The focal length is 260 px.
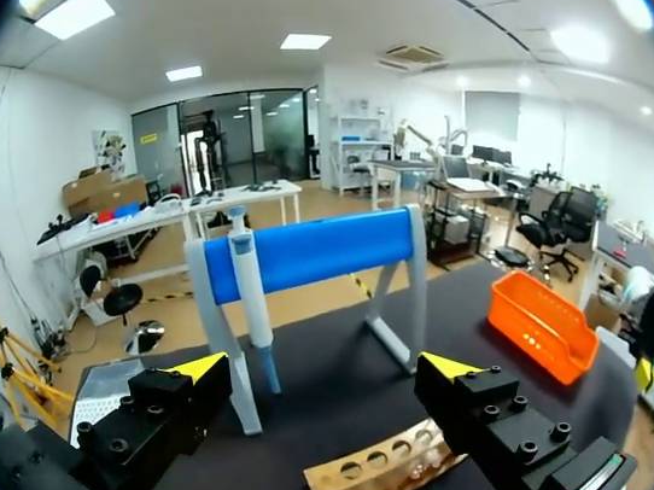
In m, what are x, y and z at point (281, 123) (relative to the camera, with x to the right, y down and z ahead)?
(-1.008, -2.778, 5.325)

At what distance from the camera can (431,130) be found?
5019 millimetres

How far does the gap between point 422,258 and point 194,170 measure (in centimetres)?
574.7

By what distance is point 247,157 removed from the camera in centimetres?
532.9

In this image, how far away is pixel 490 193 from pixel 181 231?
3802 millimetres

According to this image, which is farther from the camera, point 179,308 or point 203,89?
point 203,89

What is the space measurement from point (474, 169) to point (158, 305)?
560.4cm

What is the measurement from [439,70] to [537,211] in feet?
9.384

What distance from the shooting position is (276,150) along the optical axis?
5527 millimetres

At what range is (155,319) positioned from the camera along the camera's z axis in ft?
5.245

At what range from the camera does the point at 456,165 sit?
2.082m

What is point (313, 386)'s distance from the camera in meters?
0.374

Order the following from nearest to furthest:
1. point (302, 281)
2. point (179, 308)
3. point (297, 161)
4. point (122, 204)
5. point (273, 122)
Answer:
point (302, 281), point (179, 308), point (122, 204), point (273, 122), point (297, 161)

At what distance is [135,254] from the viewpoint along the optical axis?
2.576 metres

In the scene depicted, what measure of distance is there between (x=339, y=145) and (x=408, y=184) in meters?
1.683

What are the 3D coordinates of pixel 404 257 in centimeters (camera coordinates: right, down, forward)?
(10.6, 1.6, 34.0)

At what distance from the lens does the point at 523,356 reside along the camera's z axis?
0.376 m

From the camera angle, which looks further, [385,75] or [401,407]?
[385,75]

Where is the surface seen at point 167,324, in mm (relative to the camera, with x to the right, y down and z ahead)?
(-1187, 567, 1570)

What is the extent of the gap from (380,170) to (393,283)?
108.65 inches

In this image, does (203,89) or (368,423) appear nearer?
(368,423)

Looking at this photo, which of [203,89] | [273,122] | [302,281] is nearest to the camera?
[302,281]

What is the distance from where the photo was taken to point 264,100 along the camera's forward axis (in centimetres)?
496.1
